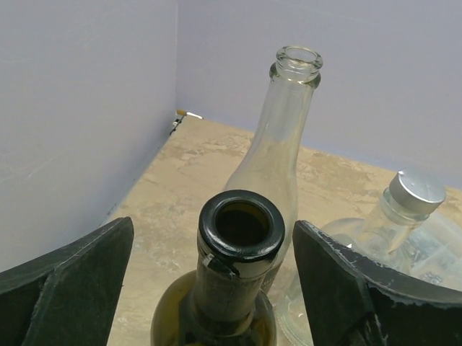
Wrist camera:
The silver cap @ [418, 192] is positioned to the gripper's right.
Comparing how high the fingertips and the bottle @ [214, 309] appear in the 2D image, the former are higher.
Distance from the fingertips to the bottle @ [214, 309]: 0.037 m.
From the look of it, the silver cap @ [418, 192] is 0.206 m from the camera.
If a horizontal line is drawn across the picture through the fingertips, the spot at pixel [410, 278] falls below it.
